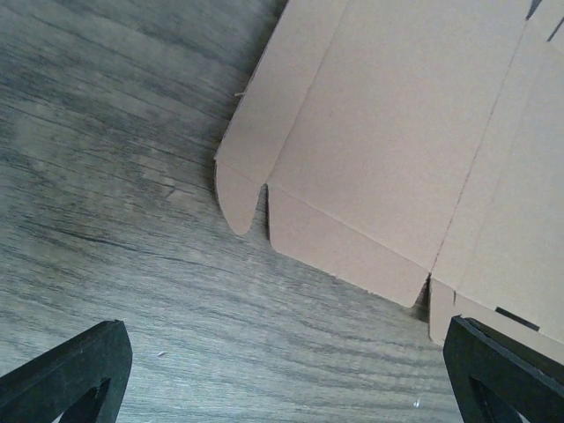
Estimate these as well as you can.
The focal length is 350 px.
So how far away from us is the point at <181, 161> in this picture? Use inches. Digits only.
5.6
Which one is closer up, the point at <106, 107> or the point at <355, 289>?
point at <106, 107>
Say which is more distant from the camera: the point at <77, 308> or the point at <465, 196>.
point at <465, 196>
